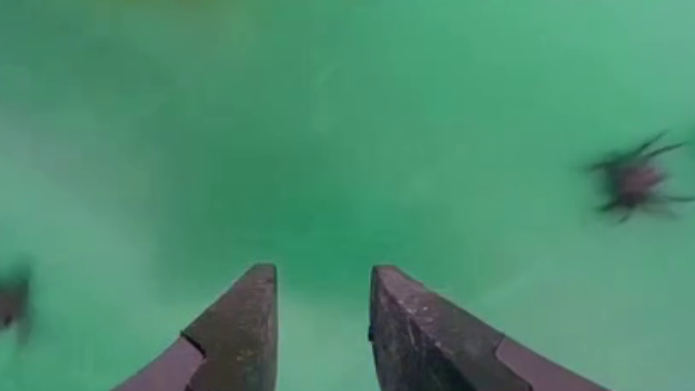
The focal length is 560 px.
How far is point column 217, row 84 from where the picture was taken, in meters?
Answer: approximately 0.197 m
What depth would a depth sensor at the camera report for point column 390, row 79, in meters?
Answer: approximately 0.200 m
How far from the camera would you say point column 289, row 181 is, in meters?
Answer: approximately 0.199 m
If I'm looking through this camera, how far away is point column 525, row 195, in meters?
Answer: approximately 0.203 m
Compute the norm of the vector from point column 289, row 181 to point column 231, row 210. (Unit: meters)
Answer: approximately 0.023 m
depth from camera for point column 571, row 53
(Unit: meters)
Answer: approximately 0.203 m
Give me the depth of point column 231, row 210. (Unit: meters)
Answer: approximately 0.198 m
